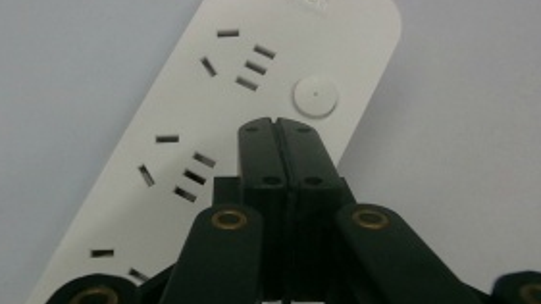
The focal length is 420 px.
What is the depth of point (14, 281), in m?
0.16
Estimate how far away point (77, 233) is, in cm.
13.5
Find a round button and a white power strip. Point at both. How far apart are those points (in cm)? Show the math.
Round button: pixel (316, 93), depth ~ 13.8 cm
White power strip: pixel (282, 52), depth ~ 14.3 cm
Gap across the image ~ 1.8 cm
Depth gap = 14.3 - 13.8 = 0.5 cm
Distance = sqrt(gap across the image**2 + depth gap**2) = sqrt(1.8**2 + 0.5**2) = 1.9 cm
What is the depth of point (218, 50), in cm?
14.4
